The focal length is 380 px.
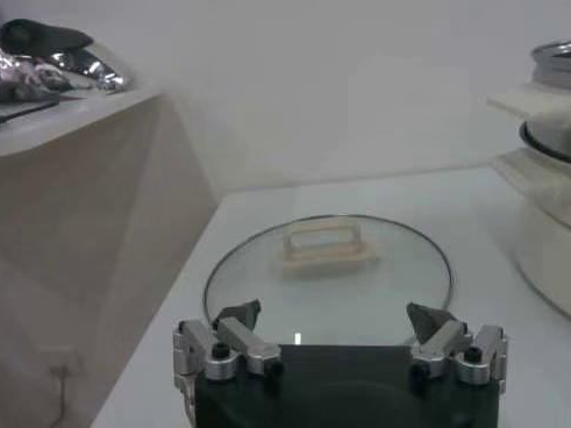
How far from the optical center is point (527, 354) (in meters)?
0.301

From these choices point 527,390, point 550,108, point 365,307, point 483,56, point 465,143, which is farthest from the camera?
point 465,143

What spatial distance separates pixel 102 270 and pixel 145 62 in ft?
1.468

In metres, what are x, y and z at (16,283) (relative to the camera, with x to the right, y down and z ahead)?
(-0.583, 0.151, 0.885)

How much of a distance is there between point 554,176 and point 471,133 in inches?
14.93

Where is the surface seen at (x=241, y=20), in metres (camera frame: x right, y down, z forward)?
(-0.067, -0.300, 0.600)

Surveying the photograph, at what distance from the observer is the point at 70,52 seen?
585 millimetres

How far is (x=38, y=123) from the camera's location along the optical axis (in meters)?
0.414

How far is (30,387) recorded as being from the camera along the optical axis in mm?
1053

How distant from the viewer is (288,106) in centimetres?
65.0

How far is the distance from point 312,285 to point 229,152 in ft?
1.156

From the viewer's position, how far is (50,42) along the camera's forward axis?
1.911ft

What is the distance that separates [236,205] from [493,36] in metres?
0.492

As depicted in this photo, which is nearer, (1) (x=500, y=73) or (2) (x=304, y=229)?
(2) (x=304, y=229)

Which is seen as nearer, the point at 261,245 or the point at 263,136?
the point at 261,245

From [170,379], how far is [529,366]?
1.011 feet

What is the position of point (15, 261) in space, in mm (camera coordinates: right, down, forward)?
(-567, 99, 858)

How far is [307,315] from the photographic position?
389mm

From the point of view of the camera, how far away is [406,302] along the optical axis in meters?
0.381

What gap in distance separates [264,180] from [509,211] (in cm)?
41.2

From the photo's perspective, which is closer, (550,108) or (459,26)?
(550,108)

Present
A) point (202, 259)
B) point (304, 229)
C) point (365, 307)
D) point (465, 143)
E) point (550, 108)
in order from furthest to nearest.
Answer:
point (465, 143) → point (202, 259) → point (304, 229) → point (365, 307) → point (550, 108)

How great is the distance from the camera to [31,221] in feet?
2.651
